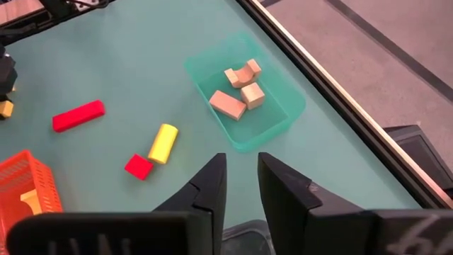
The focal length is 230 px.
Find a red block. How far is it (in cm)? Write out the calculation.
Pixel: (68, 120)
Opposite edges: (52, 126), (103, 106)
Apparent span = sqrt((103 - 52)^2 + (126 - 106)^2) = 55 px
Physical span ≈ 9.5 cm
Depth = focal length * physical span / apparent span = 230 * 9.5 / 55 = 39.7 cm
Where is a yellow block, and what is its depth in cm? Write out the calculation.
Pixel: (164, 141)
Opposite edges: (156, 161), (171, 125)
Apparent span = sqrt((171 - 156)^2 + (161 - 125)^2) = 39 px
Physical span ≈ 6.3 cm
Depth = focal length * physical span / apparent span = 230 * 6.3 / 39 = 37.2 cm
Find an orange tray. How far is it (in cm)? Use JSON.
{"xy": [25, 174], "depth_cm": 37.6}
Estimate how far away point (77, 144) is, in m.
0.411
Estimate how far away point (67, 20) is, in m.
0.554
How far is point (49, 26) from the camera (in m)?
0.545
